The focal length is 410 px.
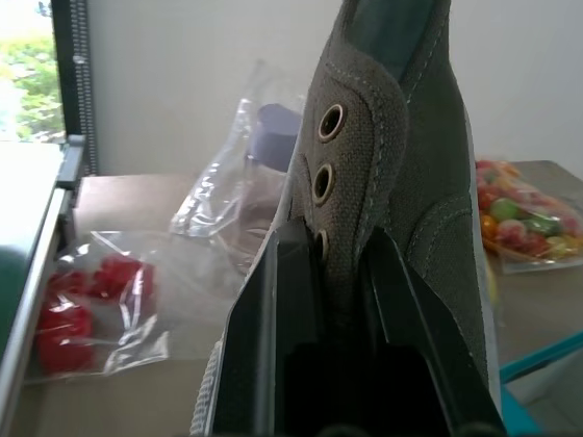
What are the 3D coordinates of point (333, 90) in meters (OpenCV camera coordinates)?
(0.009, -0.027, 0.084)

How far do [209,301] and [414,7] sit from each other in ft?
0.925

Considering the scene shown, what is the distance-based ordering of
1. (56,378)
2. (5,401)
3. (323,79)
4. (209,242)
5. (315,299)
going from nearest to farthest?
1. (315,299)
2. (323,79)
3. (5,401)
4. (56,378)
5. (209,242)

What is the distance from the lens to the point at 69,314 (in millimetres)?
274

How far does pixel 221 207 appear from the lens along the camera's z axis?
407mm

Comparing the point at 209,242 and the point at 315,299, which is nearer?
the point at 315,299

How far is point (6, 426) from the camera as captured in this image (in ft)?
0.604

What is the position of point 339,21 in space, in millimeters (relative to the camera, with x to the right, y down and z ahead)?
(12, -50, 103)

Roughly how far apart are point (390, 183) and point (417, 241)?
0.026 metres

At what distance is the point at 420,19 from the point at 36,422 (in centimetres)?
29.9

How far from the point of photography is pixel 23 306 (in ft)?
0.747

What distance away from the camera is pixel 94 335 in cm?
28.4

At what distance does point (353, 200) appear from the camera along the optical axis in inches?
2.83

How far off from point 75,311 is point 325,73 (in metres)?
0.260

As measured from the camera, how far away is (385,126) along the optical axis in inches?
2.91

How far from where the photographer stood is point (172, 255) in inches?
14.32

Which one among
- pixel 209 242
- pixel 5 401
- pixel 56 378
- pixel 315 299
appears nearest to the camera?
pixel 315 299

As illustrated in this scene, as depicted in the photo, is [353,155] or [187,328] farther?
[187,328]

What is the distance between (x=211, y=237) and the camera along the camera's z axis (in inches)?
15.09

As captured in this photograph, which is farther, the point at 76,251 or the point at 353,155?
the point at 76,251

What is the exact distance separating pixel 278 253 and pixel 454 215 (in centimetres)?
5.1

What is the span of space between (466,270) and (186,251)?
310 millimetres

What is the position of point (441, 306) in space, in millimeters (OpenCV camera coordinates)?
(24, 14, 65)
